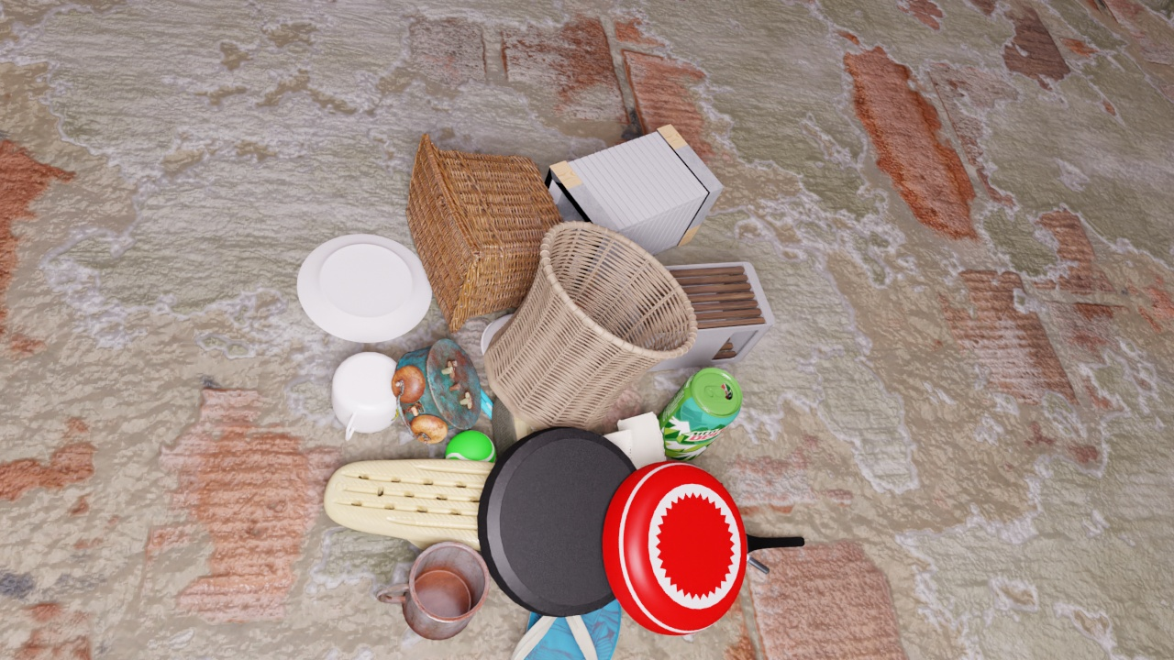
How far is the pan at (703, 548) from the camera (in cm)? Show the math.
Opposite edges: (602, 557), (804, 541)
True size parallel to the image plane ≈ 25.8 cm
Size in the image = sqrt((804 - 602)^2 + (557 - 541)^2) = 203 px
Focal length ≈ 840 px
Depth = focal length * true size / size in the image = 840 * 25.8 / 203 = 106.8 cm
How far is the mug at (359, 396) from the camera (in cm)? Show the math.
Opposite edges: (363, 352), (363, 433)
True size parallel to the image plane ≈ 10.6 cm
Size in the image = 433 - 352 = 81 px
Depth = focal length * true size / size in the image = 840 * 10.6 / 81 = 109.9 cm
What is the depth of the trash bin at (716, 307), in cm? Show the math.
Opposite edges: (749, 262), (653, 370)
True size parallel to the image plane ≈ 21.9 cm
Size in the image = sqrt((749 - 653)^2 + (370 - 262)^2) = 144 px
Depth = focal length * true size / size in the image = 840 * 21.9 / 144 = 127.8 cm
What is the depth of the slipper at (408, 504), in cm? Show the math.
Opposite edges: (323, 503), (479, 503)
True size parallel to the image plane ≈ 19.2 cm
Size in the image = 479 - 323 = 156 px
Depth = focal length * true size / size in the image = 840 * 19.2 / 156 = 103.4 cm
